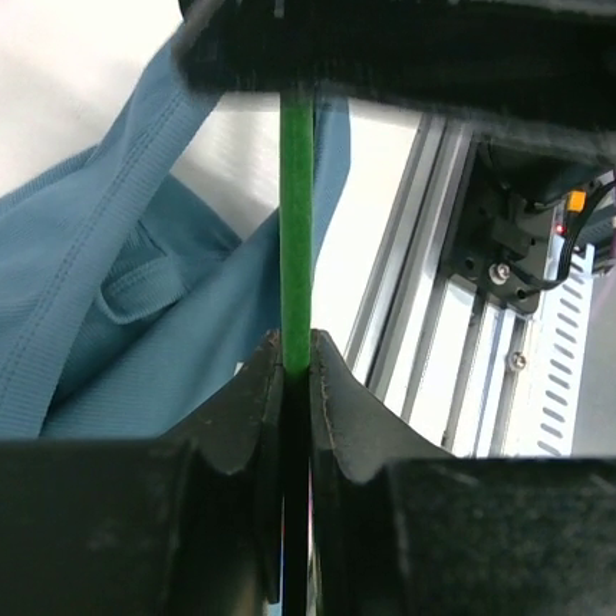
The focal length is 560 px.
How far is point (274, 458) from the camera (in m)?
0.087
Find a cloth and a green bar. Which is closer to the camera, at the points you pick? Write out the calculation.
Cloth: at (92, 279), depth ≈ 19.8 cm
Green bar: at (296, 114), depth ≈ 10.5 cm
Depths: 10.5 < 19.8
Closer to the camera: green bar
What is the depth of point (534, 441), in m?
0.325
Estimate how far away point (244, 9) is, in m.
0.088
